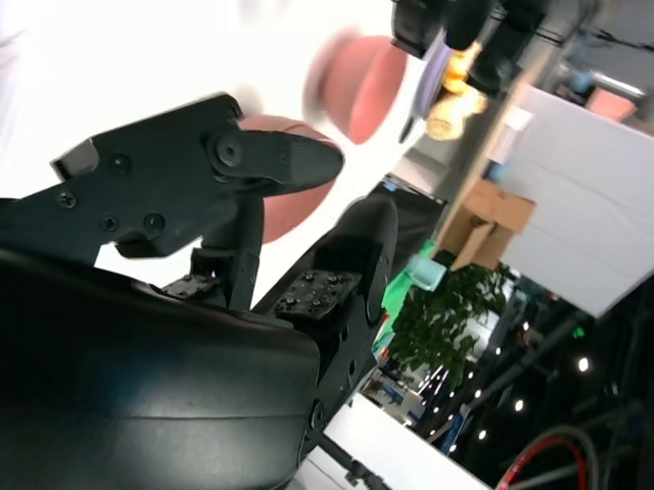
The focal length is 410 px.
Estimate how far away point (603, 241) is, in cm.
203.3
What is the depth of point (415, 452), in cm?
188.4
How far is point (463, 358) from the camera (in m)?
3.757
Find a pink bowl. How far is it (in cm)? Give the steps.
Pixel: (362, 79)
Endpoints: (339, 128), (384, 37)
Size in the image = √((384 − 339)² + (128 − 37)²) = 102 px
Actual size ≈ 9.5 cm
Distance = focal length × actual size / size in the image = 410 × 9.5 / 102 = 38.2 cm
